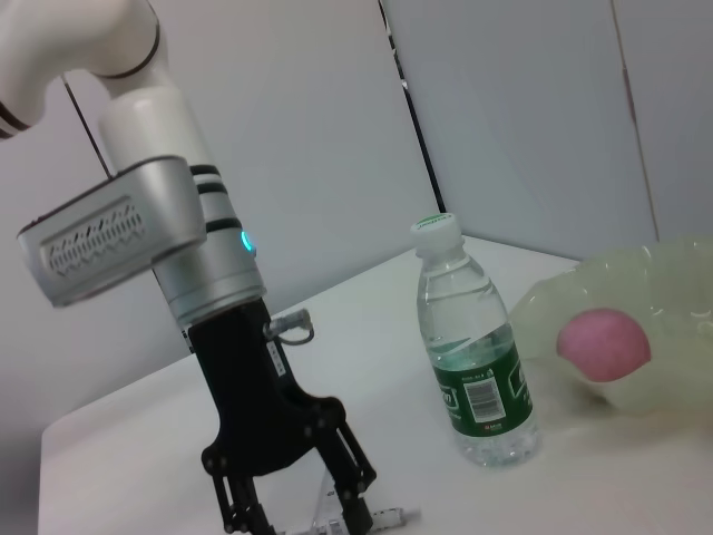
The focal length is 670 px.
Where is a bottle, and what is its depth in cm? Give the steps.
Location: (474, 357)
Edge pixels: (431, 217), (507, 463)
Span in the image = sqrt((507 - 431)^2 + (463 - 217)^2) = 257 px
Actual span: about 18.2 cm
Distance = focal length * actual span / span in the image = 670 * 18.2 / 257 = 47.4 cm
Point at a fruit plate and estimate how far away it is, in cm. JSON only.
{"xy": [668, 290], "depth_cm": 57.9}
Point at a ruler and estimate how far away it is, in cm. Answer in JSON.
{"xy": [328, 506], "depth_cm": 49.6}
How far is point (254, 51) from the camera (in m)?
0.847
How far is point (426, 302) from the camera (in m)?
0.448
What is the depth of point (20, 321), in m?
0.813
